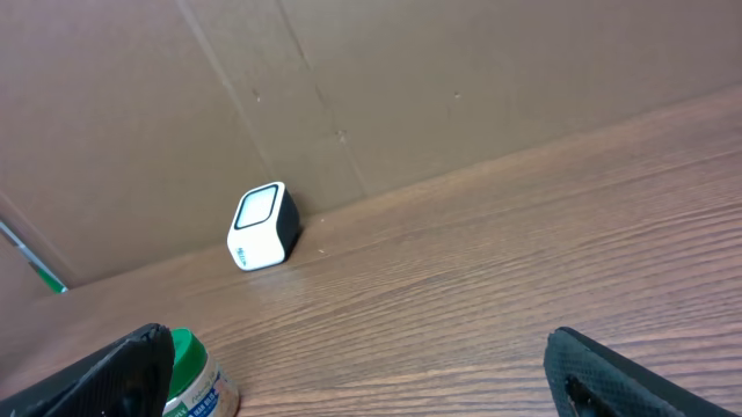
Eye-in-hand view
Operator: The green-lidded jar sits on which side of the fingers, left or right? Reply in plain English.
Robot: It's left for the green-lidded jar.
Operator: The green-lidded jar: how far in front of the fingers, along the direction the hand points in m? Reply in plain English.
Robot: Close to 0.15 metres.
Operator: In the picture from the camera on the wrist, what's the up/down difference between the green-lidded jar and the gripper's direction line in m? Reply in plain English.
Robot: 0.20 metres down in the tool frame.
